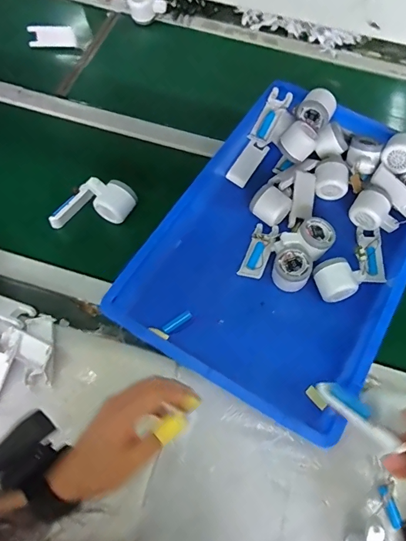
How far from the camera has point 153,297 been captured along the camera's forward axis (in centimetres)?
63.8

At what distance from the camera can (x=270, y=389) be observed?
0.580m

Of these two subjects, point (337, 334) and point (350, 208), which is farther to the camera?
point (350, 208)

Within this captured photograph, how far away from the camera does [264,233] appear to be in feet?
2.229

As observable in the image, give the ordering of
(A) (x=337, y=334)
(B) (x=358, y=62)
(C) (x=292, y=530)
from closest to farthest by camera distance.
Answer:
(C) (x=292, y=530) < (A) (x=337, y=334) < (B) (x=358, y=62)

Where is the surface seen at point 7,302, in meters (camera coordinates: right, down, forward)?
(-0.296, 0.049, 0.640)

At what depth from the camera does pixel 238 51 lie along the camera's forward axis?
0.898 m

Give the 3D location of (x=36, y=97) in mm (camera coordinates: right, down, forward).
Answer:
(-339, -354, 849)

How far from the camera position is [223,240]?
68.9cm

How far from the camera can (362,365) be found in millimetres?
539

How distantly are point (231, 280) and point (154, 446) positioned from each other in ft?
1.094

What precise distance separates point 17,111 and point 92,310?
46.7cm

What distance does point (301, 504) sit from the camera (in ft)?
1.741

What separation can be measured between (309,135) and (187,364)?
444 millimetres

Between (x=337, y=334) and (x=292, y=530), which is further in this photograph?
(x=337, y=334)

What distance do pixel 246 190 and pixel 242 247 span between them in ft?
0.381

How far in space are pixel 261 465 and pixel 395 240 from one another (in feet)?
1.377

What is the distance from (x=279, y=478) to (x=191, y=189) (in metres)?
0.445

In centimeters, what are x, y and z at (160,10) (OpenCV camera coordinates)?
(-9.5, -58.8, 91.7)

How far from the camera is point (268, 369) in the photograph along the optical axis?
594 mm

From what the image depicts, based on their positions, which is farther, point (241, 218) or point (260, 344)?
point (241, 218)

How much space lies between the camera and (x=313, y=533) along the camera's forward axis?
1.679 feet

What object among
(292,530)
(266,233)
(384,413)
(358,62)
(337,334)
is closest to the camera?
(384,413)
